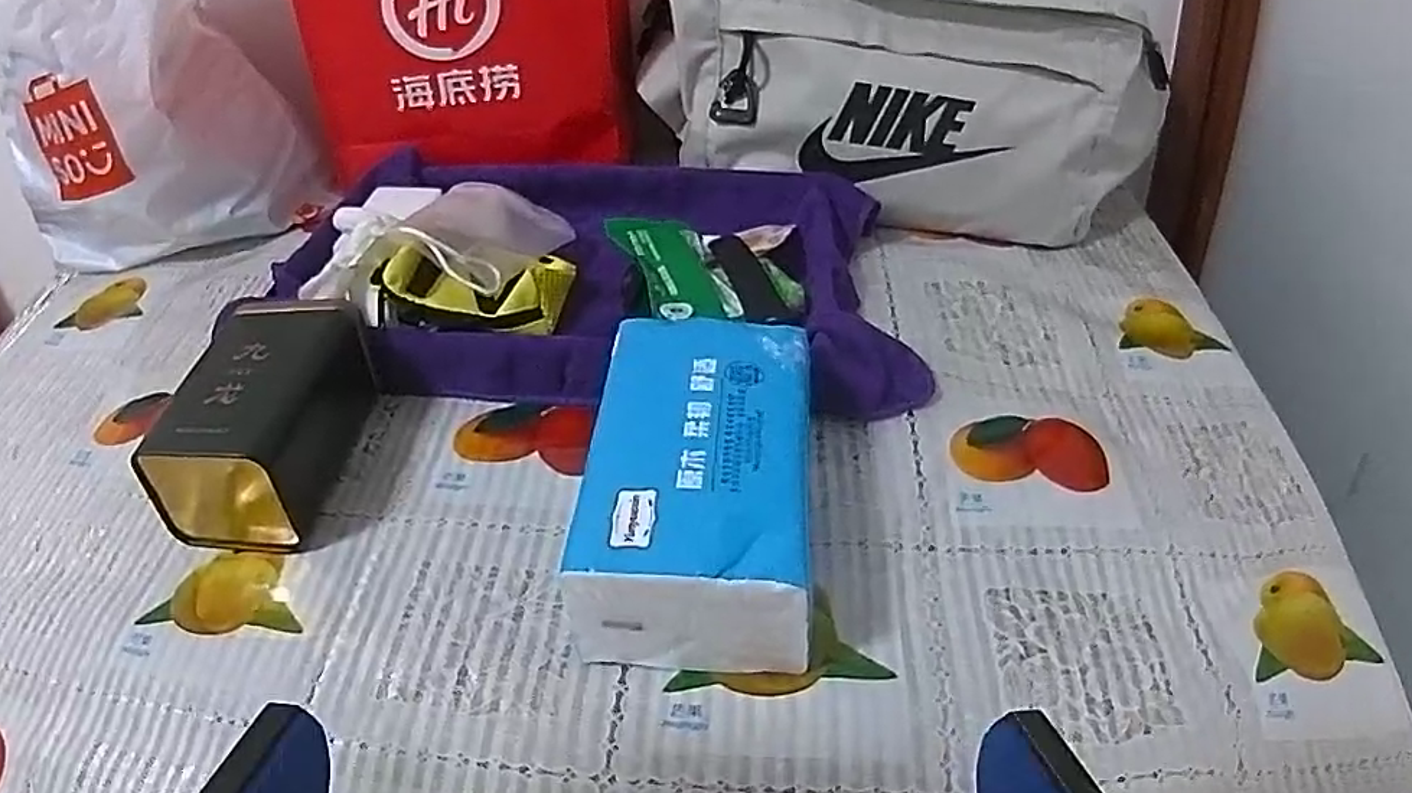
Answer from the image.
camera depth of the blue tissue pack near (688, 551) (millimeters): 307
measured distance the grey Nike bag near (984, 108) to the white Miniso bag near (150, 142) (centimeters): 56.7
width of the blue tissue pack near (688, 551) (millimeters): 84
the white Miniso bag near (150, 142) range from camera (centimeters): 51.8
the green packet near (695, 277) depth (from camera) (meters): 0.472
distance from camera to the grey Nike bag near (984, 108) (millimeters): 516
